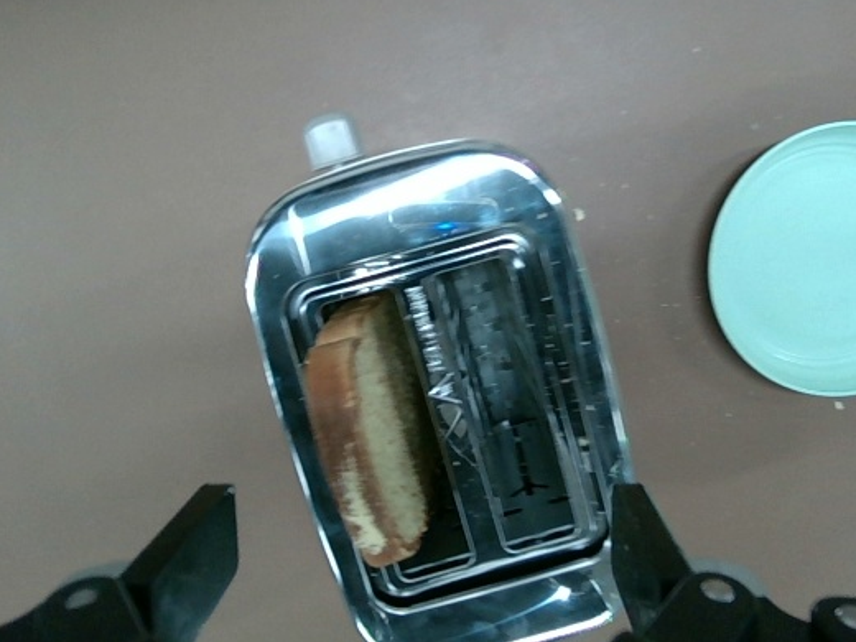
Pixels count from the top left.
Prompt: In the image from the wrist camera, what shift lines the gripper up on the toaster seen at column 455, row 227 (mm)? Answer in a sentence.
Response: Move the gripper 5 mm to the right and 64 mm up.

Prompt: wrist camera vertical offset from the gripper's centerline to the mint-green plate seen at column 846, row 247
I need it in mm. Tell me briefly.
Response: That's 41 mm up, gripper frame.

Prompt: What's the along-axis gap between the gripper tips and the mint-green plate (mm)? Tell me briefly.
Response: 312 mm in the pointing direction.

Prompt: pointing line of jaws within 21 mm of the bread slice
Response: nope

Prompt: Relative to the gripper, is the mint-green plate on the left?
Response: nope

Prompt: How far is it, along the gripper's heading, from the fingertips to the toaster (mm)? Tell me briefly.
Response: That'd be 122 mm.

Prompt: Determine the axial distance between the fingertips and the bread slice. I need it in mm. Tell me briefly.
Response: Something like 92 mm.

